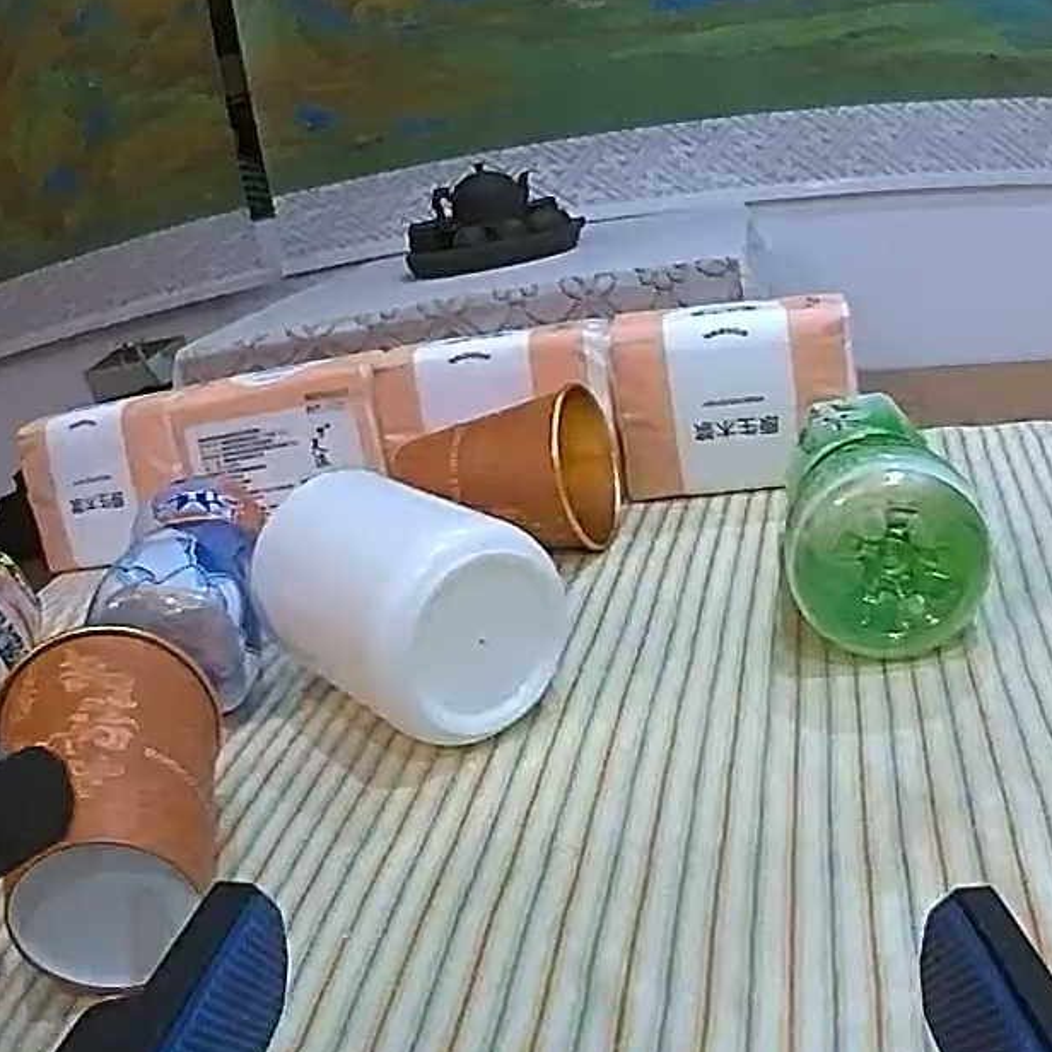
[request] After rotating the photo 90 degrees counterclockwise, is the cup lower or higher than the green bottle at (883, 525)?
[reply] Lower
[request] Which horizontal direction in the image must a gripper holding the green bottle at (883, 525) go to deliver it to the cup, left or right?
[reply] Left
